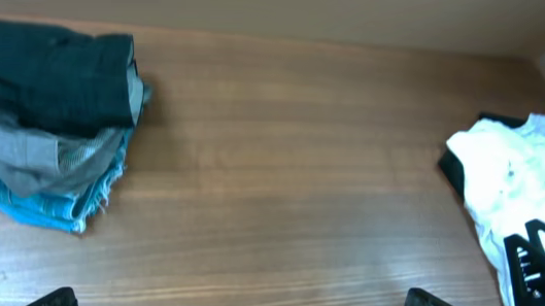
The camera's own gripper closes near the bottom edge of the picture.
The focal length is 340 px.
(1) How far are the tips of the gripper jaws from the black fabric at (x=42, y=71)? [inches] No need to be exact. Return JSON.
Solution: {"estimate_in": 16}
